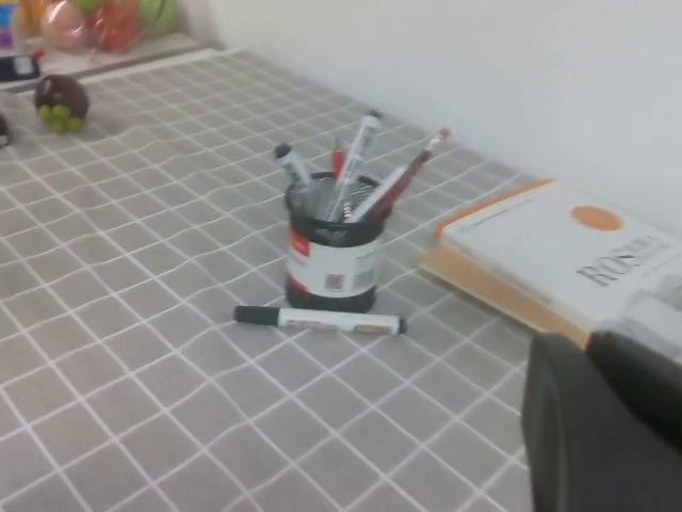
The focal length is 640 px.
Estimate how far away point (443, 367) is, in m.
0.498
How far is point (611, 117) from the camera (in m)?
0.702
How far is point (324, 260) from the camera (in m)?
0.505
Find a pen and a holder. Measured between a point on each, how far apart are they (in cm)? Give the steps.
Pen: at (320, 319), depth ≈ 51.9 cm
Holder: at (333, 256), depth ≈ 50.0 cm
Gap in the image plane ≈ 5.2 cm
Depth gap = 51.9 − 50.0 = 1.9 cm
Straight-line distance = √(gap in the image plane² + depth gap²) = √(5.2² + 1.9²) = 5.5 cm
